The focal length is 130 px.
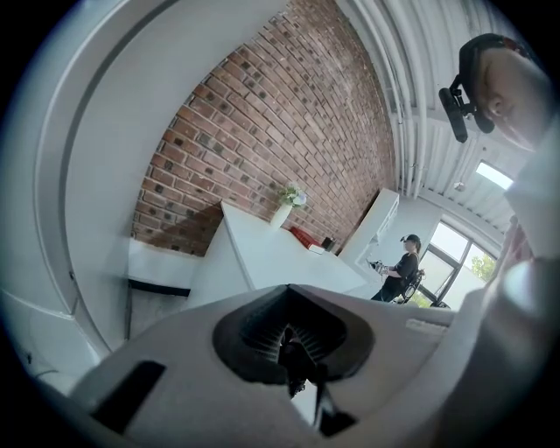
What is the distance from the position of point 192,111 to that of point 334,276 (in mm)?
1082

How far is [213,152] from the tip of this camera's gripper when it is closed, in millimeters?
671

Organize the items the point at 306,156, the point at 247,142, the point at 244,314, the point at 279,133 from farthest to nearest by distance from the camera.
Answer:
the point at 306,156
the point at 279,133
the point at 247,142
the point at 244,314

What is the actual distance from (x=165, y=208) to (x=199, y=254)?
0.35 m

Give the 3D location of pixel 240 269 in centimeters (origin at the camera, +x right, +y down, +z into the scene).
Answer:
(-13.3, 14.6, 37.0)

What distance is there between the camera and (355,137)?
99.1 cm

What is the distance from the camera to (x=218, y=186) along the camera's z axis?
632mm

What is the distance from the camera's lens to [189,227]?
0.64 m

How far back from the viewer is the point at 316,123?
743 mm

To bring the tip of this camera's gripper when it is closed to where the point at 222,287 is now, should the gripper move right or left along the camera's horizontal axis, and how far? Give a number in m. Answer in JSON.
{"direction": "left", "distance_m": 0.228}

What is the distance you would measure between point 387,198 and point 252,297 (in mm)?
2160

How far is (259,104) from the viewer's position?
1.737ft

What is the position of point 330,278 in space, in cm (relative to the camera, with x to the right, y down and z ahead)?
(23.2, 29.5, 62.6)

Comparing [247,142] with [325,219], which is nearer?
[247,142]

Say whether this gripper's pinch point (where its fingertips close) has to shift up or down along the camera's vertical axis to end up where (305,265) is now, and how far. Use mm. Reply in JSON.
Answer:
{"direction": "down", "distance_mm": 156}

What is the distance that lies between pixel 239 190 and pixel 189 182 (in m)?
0.26

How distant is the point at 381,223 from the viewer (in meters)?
1.58

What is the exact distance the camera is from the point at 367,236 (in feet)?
5.42

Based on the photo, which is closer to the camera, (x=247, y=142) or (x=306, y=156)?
(x=247, y=142)

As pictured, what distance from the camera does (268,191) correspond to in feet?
2.65

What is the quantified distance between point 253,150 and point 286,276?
2.046 feet

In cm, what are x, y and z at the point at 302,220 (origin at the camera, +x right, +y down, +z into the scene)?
(14.8, -0.3, 112.1)

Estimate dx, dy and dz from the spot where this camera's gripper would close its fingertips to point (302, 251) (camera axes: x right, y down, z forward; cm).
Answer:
(9.5, 12.7, 65.8)

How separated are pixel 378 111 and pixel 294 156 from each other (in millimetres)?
1224

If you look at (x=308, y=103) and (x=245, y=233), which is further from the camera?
(x=308, y=103)

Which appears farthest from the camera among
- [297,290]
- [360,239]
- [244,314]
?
[360,239]

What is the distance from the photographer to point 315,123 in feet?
2.43
